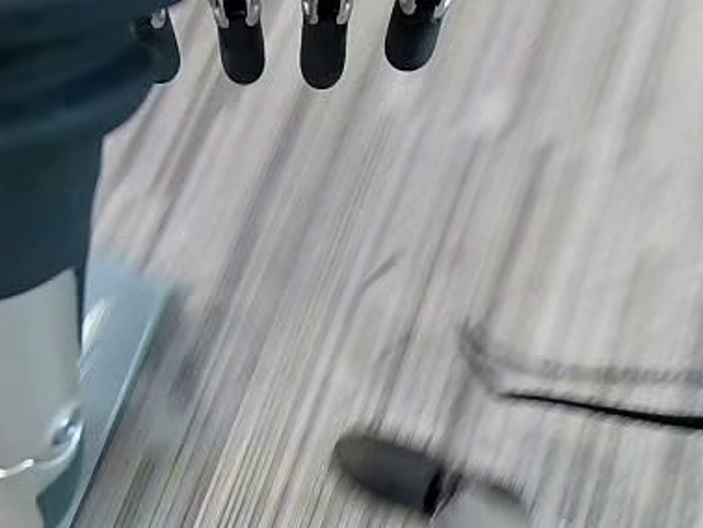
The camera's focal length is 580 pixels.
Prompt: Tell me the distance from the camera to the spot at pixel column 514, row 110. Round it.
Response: 0.69 meters

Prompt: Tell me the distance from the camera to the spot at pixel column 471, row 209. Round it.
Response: 0.66 meters

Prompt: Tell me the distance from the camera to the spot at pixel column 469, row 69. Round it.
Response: 0.70 meters

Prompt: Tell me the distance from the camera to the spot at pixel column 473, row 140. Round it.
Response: 0.68 meters

